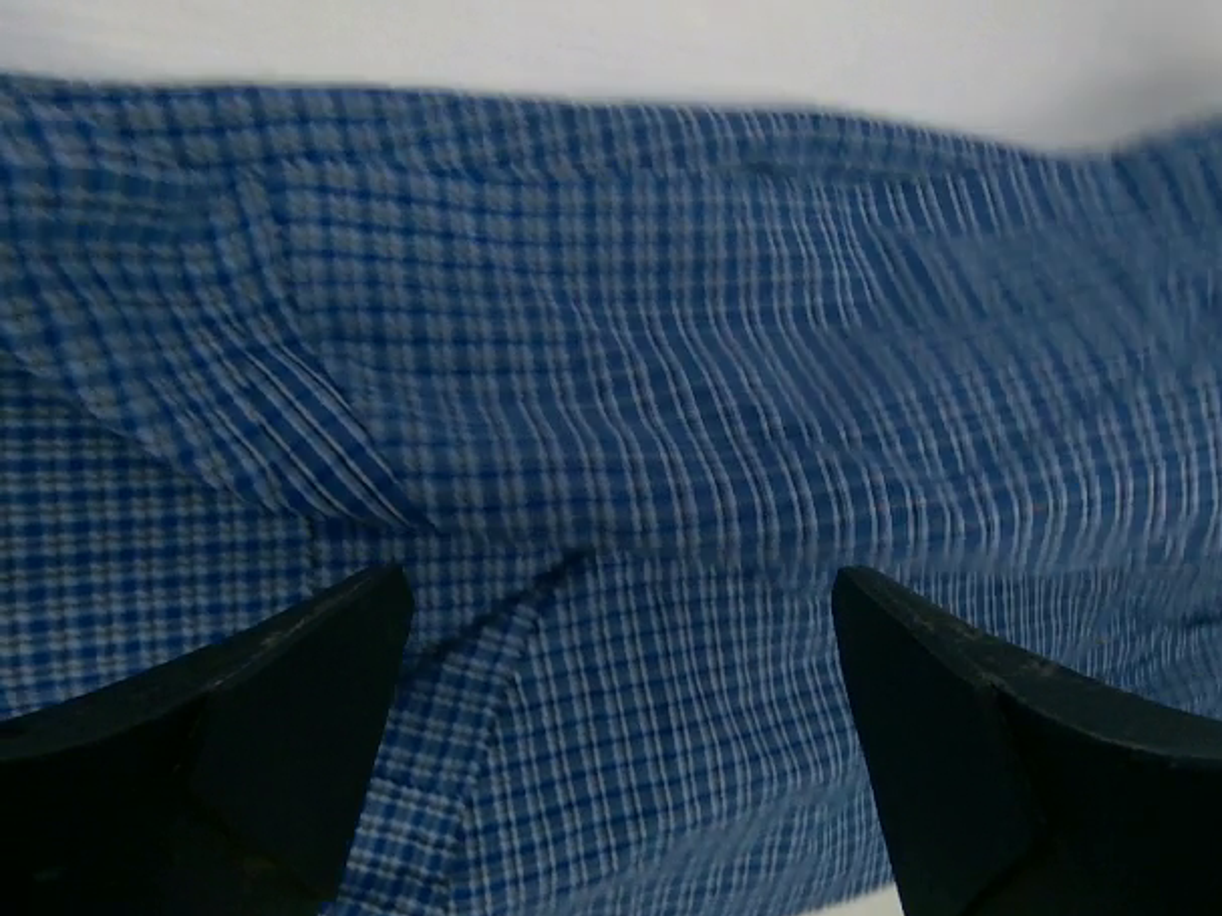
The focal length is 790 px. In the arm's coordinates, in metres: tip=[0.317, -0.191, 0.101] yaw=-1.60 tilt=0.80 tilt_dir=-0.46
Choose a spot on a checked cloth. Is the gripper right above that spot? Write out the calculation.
Checked cloth: pixel (665, 526)
Going straight down, the gripper lands at: (548, 529)
Error right in the picture: about 0.030 m
Error up in the picture: about -0.001 m
Picture right, in the arm's axes = (cos(yaw), sin(yaw)) = (cos(-1.60), sin(-1.60)) = (-0.029, -1.000)
Picture up, in the arm's axes = (-sin(yaw), cos(yaw)) = (1.000, -0.029)
Move = error right * picture right + error up * picture up = 0.030 * (-0.029, -1.000) + (-0.001) * (1.000, -0.029) = (-0.002, -0.030) m
New position = tip + move = (0.317, -0.191) + (-0.002, -0.030) = (0.315, -0.221) m
Distance to move = sqrt((-0.002)^2 + (-0.030)^2) = 0.030 m
Lined up (within 0.02 m)? 0.030 >= 0.02, so no
